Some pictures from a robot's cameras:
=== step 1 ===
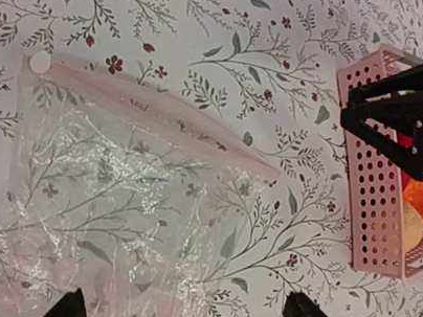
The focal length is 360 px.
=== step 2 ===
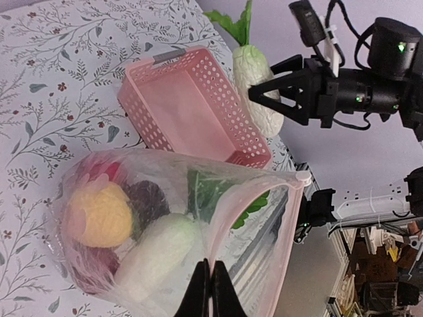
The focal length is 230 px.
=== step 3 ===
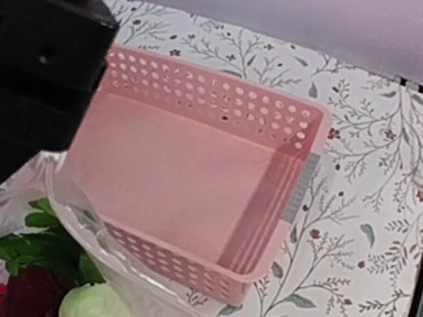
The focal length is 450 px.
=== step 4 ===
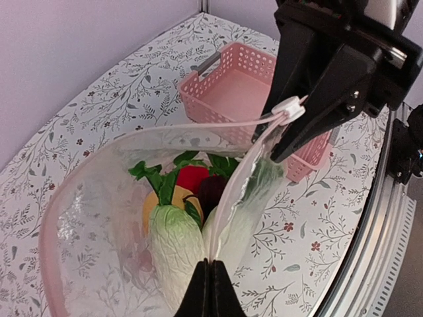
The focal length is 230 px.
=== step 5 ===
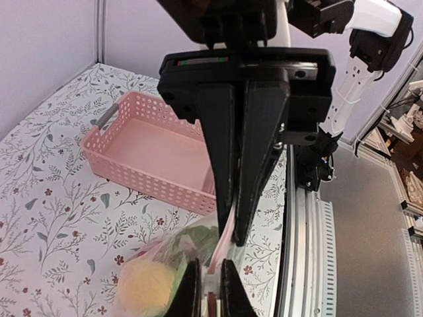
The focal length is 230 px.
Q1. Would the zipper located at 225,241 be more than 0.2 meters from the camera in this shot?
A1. No

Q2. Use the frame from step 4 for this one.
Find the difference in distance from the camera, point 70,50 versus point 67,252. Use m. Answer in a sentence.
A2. It's 0.103 meters deeper.

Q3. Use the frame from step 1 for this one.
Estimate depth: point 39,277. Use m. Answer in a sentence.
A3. I'd say 0.250 meters.

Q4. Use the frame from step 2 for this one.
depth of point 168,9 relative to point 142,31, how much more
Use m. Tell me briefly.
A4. Something like 0.074 meters.

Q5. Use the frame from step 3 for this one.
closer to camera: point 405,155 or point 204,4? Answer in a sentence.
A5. It's point 405,155.

